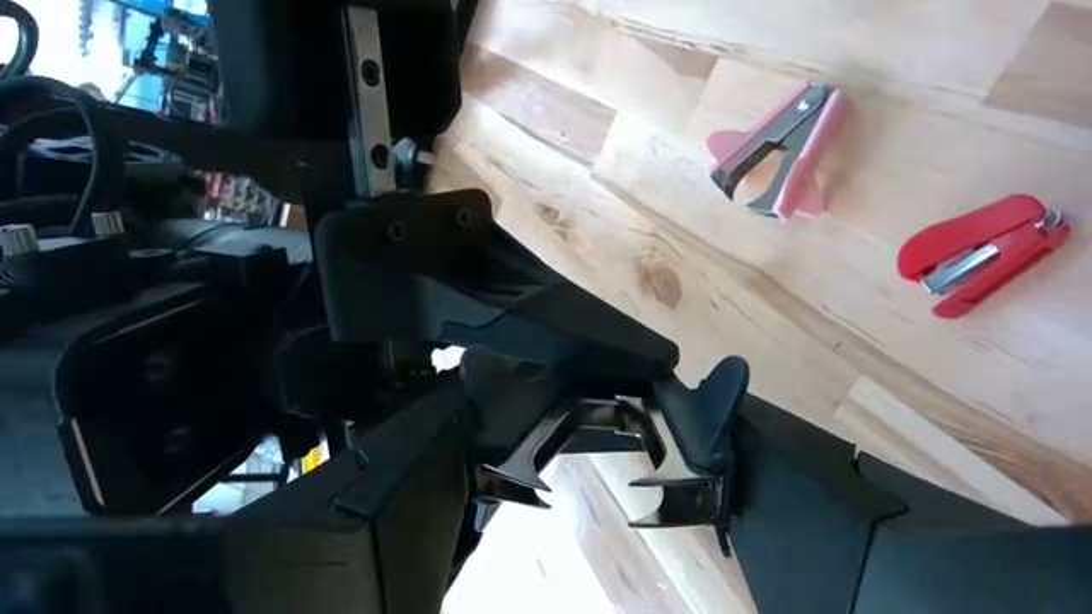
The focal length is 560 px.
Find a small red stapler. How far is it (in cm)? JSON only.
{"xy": [964, 256], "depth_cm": 16.9}
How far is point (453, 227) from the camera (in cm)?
14.9
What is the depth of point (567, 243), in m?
0.404
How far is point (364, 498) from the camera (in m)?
0.061
